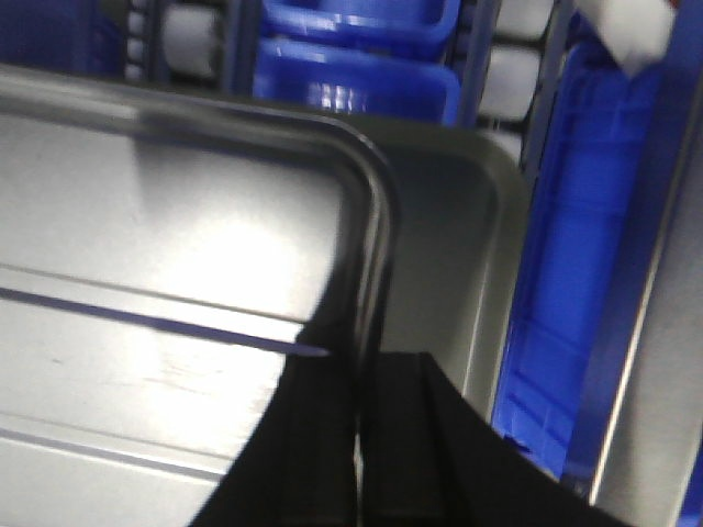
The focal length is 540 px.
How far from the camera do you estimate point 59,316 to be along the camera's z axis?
0.15m

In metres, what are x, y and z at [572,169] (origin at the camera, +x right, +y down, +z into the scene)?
(0.188, -0.065, 0.464)

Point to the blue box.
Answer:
(560, 276)

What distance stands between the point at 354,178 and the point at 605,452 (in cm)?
14.9

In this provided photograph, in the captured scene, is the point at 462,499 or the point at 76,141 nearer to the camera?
the point at 462,499

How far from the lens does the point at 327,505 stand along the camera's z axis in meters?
0.07

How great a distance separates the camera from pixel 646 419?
0.625 ft

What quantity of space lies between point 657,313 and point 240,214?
14.8 cm

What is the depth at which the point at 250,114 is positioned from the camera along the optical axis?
0.418 ft

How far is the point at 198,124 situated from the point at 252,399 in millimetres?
73

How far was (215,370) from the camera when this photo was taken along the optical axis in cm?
14.6

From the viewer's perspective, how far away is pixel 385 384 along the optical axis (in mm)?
106

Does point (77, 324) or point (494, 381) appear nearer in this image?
point (77, 324)

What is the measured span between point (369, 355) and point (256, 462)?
0.04 metres

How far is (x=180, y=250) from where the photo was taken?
0.14 meters

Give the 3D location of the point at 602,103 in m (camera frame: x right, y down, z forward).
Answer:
(0.185, -0.104, 0.403)

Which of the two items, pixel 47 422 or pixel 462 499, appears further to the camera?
pixel 47 422

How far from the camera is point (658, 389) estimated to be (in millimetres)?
189
